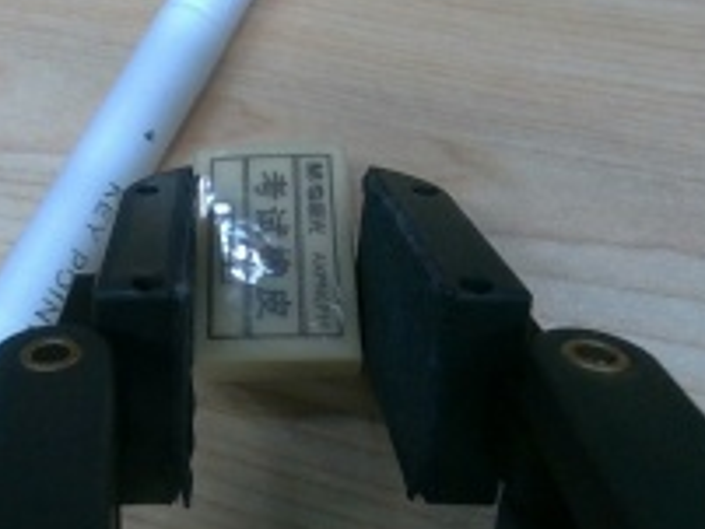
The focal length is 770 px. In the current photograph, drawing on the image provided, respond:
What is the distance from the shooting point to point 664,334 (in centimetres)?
11.8

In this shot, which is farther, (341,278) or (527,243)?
(527,243)

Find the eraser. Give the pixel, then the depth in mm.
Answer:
(271, 268), 93 mm

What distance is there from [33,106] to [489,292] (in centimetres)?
8.9

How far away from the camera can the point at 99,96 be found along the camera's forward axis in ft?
0.413

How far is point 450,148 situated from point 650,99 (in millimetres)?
33

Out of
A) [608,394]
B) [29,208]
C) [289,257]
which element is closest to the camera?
[608,394]

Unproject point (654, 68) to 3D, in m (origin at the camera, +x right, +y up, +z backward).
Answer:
(0.049, 0.033, -0.134)

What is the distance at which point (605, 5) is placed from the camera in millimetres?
139

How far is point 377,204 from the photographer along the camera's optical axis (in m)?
0.092

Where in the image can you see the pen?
(135, 159)

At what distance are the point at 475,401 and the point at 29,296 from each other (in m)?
0.054

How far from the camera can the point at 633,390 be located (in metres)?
0.071

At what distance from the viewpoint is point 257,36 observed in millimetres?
132

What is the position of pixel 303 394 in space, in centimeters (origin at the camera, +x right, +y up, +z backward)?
(-0.7, -1.6, -9.9)

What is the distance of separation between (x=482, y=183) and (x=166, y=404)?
0.068 metres

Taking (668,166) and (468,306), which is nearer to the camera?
(468,306)

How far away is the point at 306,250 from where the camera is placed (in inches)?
3.70

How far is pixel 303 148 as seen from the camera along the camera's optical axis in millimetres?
98
